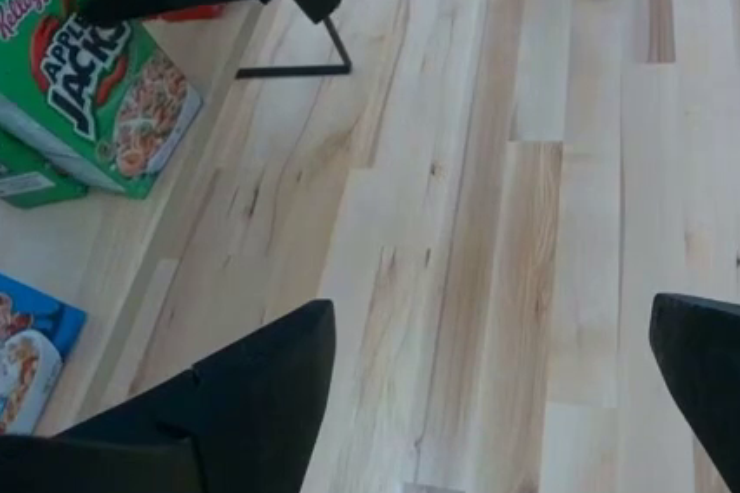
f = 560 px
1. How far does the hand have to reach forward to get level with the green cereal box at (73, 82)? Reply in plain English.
About 6.4 inches along the axis.
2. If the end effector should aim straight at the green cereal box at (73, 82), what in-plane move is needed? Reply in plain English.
Translate 7.0 inches to the left and 1.2 inches up.
